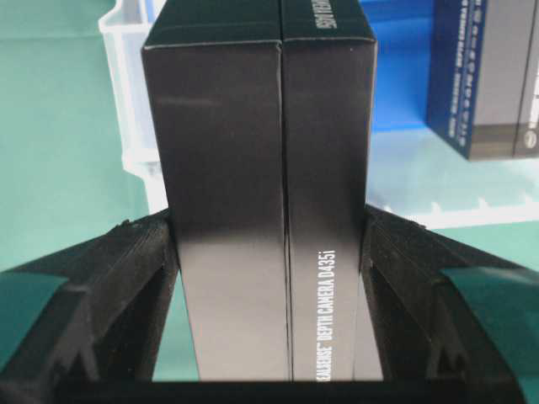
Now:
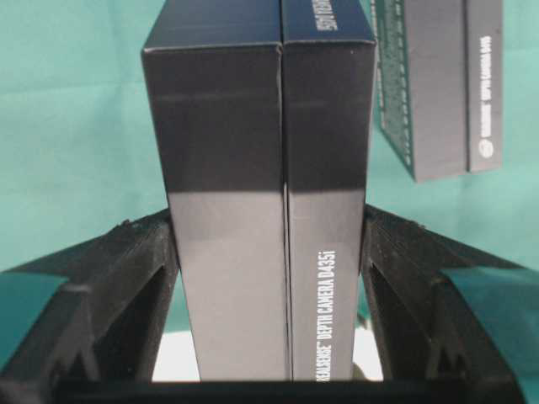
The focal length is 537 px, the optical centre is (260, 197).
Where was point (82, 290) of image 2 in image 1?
on the gripper
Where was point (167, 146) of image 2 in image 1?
moved
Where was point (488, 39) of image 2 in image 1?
hidden
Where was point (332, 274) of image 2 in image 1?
moved
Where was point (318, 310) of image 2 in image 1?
moved
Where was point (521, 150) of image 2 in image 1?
hidden
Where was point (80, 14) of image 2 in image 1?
hidden
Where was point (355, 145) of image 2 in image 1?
moved
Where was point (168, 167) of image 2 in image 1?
moved
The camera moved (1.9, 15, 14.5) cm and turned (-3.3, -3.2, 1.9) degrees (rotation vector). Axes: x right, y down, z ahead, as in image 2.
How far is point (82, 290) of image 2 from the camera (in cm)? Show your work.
Same point in image 1: it moves with the camera, so can't triangulate
Depth by eye ≈ 9.7 cm
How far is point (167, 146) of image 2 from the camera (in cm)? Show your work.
Same point in image 1: it moved, so can't triangulate
Depth by eye ≈ 12.5 cm
